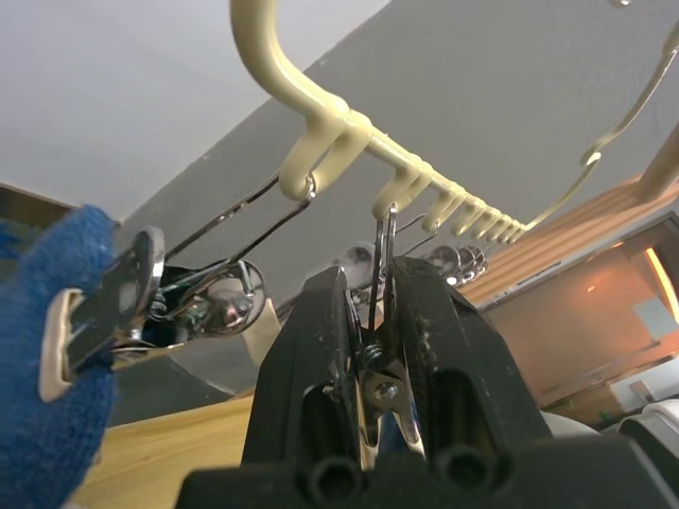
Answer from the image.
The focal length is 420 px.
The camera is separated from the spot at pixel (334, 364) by 3 in.
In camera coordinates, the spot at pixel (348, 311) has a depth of 4 in.
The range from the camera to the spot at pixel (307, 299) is 3 in.
